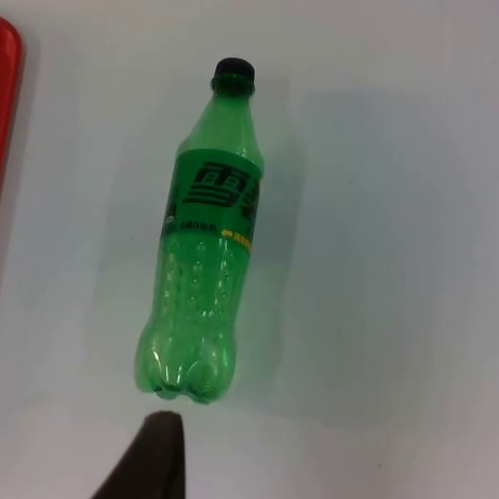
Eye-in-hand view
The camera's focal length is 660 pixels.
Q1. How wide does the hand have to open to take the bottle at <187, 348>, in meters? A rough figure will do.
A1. 0.06 m

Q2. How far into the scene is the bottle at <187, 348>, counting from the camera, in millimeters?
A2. 394 mm

